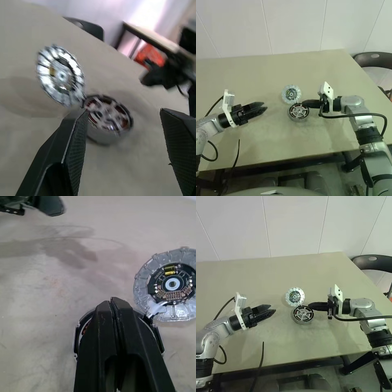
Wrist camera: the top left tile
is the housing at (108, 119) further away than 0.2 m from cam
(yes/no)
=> yes
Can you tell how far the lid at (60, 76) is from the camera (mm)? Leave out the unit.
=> 233
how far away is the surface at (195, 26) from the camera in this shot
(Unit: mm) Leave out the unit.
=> 220
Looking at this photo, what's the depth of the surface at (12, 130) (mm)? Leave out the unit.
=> 190
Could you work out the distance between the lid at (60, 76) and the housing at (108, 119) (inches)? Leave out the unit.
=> 3.8
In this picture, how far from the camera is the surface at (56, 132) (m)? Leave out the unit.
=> 0.074
